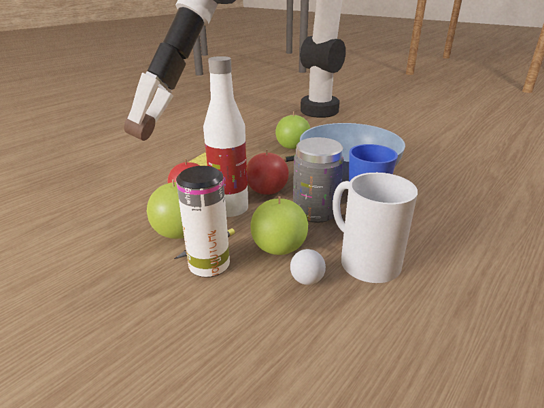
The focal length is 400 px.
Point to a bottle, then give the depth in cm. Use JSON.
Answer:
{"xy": [226, 137], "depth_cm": 55.3}

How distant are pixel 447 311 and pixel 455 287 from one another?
45 millimetres

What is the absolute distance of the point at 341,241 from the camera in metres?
0.56

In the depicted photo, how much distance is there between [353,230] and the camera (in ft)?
1.55

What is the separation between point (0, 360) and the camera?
1.296ft

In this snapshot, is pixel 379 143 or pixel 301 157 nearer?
pixel 301 157

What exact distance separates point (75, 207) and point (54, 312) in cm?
24.3

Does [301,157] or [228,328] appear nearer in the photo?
[228,328]

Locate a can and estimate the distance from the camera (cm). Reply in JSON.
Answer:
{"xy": [204, 219], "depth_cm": 45.0}

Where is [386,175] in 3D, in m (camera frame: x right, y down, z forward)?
(0.143, -0.035, 0.493)

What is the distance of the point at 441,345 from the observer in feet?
1.34

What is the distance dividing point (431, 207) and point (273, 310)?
341 millimetres

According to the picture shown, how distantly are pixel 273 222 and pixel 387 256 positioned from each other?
0.14m

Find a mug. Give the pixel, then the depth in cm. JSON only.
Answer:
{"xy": [375, 224], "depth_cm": 44.7}

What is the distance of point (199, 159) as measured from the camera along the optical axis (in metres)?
0.71

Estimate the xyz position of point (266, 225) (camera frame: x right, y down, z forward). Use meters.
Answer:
(-0.006, 0.027, 0.498)

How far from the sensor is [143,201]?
0.66m

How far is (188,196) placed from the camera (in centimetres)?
43.6

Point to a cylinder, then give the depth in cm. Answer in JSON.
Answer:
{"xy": [140, 129], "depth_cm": 65.3}

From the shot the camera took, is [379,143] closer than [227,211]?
No

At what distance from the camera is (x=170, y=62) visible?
64.1 centimetres
